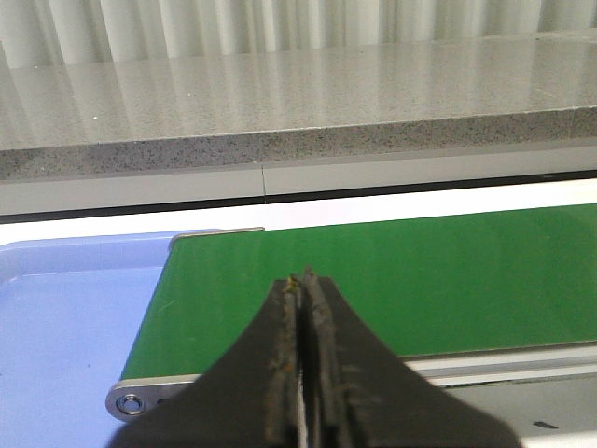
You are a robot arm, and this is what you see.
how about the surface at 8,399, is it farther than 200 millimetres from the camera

Yes

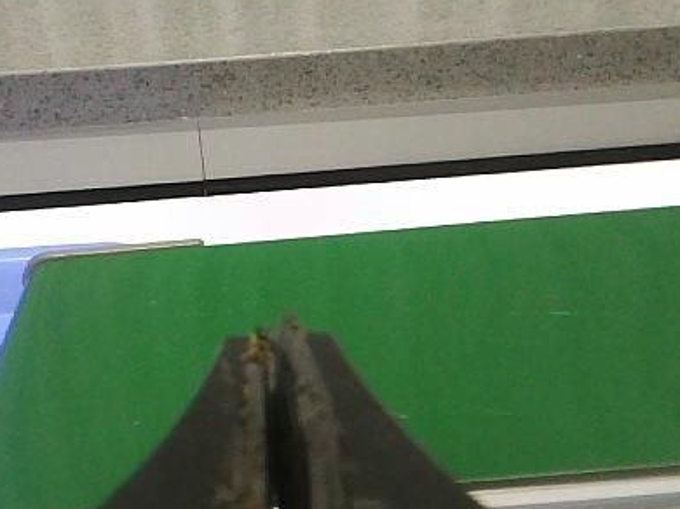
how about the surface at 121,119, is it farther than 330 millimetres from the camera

Yes

